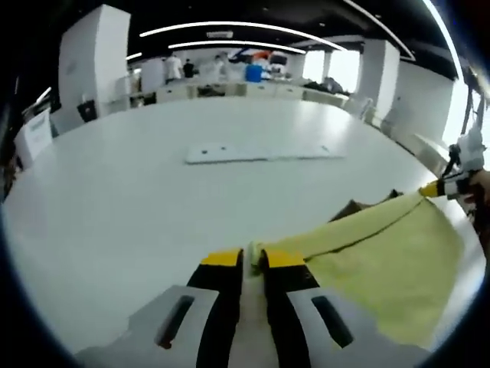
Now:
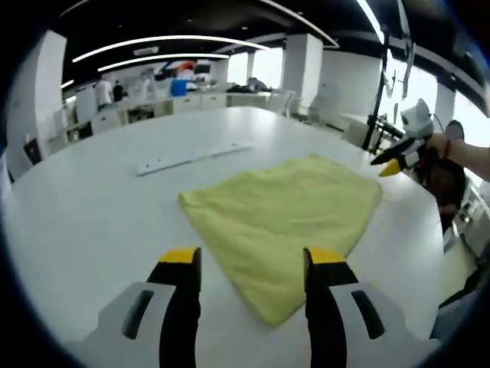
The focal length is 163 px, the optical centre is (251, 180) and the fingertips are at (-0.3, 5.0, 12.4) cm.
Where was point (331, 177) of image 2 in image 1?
[433, 229]
